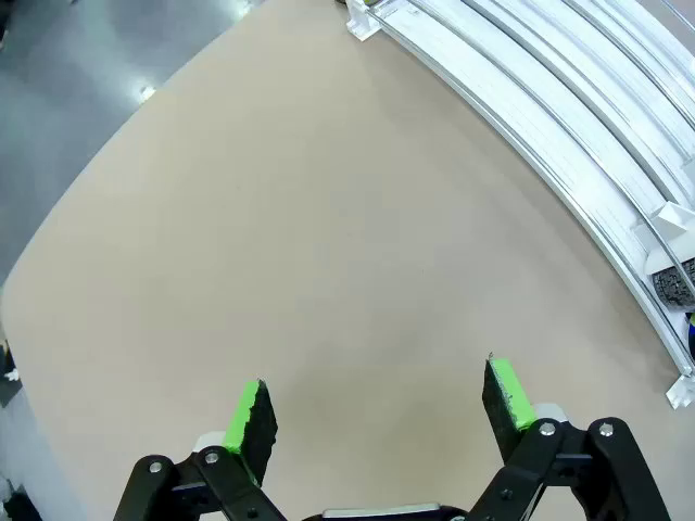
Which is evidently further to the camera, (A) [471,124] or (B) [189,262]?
(B) [189,262]

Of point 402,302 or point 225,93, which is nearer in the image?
point 402,302

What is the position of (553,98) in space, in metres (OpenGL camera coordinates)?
(0.144, 0.116, -0.231)

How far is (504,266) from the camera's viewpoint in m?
0.233

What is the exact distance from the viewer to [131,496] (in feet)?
0.259

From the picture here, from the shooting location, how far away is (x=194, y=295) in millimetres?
272

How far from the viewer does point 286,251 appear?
262 mm

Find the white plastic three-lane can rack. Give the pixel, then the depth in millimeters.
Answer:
[564,99], 230 millimeters

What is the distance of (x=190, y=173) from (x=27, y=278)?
23.5 centimetres

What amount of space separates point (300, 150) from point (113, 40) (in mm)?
2021

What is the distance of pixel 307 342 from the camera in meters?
0.252

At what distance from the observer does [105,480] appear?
276mm

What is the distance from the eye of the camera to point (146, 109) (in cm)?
30.4

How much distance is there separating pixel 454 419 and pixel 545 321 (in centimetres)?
8.4

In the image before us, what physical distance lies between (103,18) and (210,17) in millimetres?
837

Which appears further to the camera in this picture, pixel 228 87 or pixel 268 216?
pixel 228 87

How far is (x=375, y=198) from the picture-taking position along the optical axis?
25.4cm

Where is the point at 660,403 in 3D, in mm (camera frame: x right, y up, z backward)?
(219, -97, -200)
